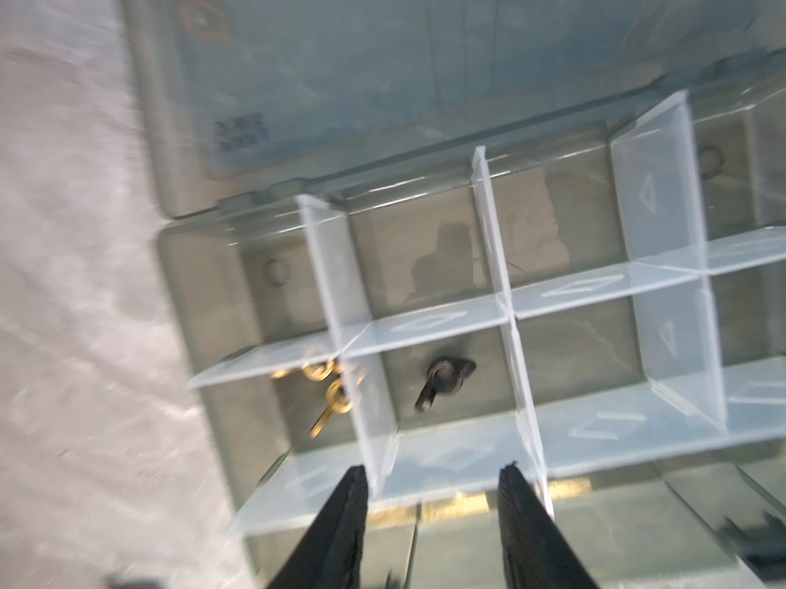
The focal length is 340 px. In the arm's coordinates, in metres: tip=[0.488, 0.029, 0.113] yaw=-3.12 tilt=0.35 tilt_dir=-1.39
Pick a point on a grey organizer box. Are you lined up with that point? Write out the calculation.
Grey organizer box: at (588, 209)
Where the gripper would land: (446, 368)
Error right in the image ≈ 0.076 m
Error up in the image ≈ 0.082 m
Image right, in the arm's axes = (cos(yaw), sin(yaw)) = (cos(-3.12), sin(-3.12)) = (-1.000, -0.022)
Image up, in the arm's axes = (-sin(yaw), cos(yaw)) = (0.022, -1.000)
Move = error right · image right + error up · image up = 0.076 · (-1.000, -0.022) + 0.082 · (0.022, -1.000) = (-0.074, -0.084) m
Target = tip + move = (0.488, 0.029) + (-0.074, -0.084) = (0.414, -0.055) m
Distance to move = √((-0.074)² + (-0.084)²) = 0.112 m
Lined up (within 0.02 m)? 0.112 ≥ 0.02, so no
